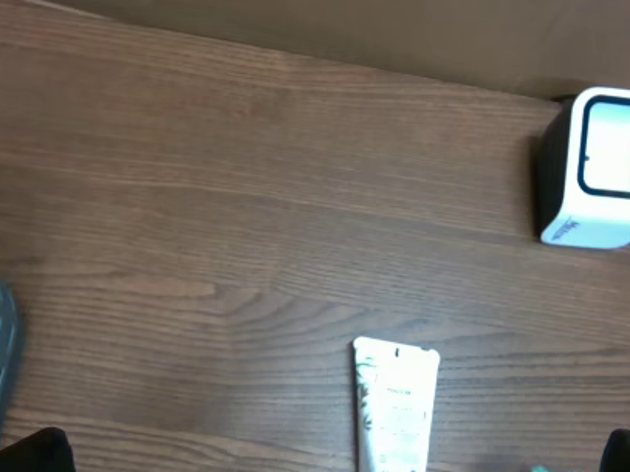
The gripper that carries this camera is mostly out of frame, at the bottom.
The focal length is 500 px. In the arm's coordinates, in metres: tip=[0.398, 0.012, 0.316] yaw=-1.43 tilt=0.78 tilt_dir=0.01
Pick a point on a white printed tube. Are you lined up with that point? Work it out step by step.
White printed tube: at (397, 365)
Where the gripper would land if lowered vertically: (276, 445)
Error right in the picture ≈ 0.098 m
Error up in the picture ≈ 0.065 m
Picture right, in the arm's axes = (cos(yaw), sin(yaw)) = (cos(-1.43), sin(-1.43)) = (0.140, -0.990)
Picture up, in the arm's axes = (-sin(yaw), cos(yaw)) = (0.990, 0.140)
Move = error right · picture right + error up · picture up = 0.098 · (0.140, -0.990) + 0.065 · (0.990, 0.140) = (0.078, -0.088) m
Goal = tip + move = (0.398, 0.012) + (0.078, -0.088) = (0.476, -0.076) m
Distance to move = √(0.078² + (-0.088)²) = 0.118 m
Lined up (within 0.02 m)? 0.118 ≥ 0.02, so no
